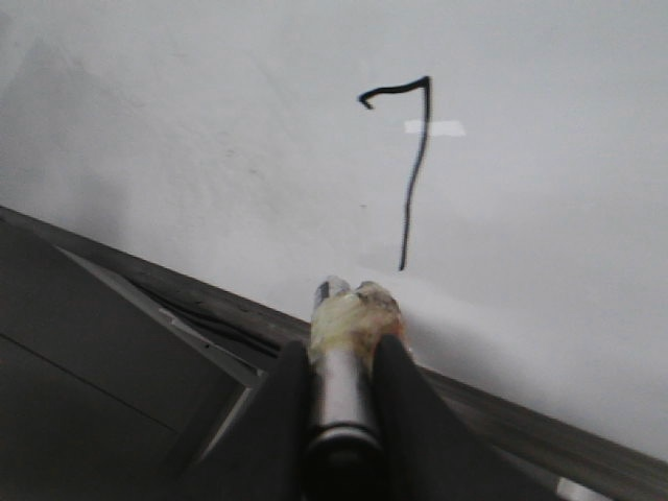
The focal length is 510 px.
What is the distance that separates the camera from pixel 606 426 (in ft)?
0.573

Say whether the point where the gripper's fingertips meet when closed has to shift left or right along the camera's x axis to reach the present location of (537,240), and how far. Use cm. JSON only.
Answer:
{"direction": "right", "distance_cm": 6.7}

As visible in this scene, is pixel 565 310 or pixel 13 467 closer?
pixel 565 310

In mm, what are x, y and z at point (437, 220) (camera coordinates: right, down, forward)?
(39, -7, 201)

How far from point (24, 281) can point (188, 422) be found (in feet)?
1.837

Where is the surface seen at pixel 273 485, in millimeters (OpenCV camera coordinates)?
(-8, 30, 64)

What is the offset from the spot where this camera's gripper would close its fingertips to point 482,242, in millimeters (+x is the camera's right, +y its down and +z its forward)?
(53, -31, 72)

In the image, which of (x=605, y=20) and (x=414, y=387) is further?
(x=605, y=20)

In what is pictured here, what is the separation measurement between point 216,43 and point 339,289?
0.568ft

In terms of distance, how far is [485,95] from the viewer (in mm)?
175

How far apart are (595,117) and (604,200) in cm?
2.5

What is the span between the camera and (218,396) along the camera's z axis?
1355 millimetres

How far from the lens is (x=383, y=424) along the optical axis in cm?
8.5

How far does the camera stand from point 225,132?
280mm

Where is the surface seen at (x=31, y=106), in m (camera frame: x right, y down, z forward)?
(-0.276, -0.119, 0.464)

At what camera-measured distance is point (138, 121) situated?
342 millimetres

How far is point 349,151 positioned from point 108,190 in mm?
258

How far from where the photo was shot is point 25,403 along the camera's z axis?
1.010 metres

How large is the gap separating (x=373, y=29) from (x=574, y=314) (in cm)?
12.8

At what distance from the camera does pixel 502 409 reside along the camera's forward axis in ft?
0.654

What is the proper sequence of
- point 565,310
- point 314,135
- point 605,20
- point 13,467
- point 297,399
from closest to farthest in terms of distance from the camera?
point 297,399
point 605,20
point 565,310
point 314,135
point 13,467

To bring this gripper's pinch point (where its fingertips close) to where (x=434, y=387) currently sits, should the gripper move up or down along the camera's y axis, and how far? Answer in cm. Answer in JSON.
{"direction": "down", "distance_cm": 3.1}

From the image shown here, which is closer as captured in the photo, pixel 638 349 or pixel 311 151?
pixel 638 349

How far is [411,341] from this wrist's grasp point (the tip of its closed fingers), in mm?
114

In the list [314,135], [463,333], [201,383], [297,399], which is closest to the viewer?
[297,399]

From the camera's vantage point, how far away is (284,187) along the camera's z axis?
259 millimetres

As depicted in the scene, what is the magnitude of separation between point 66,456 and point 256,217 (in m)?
1.092
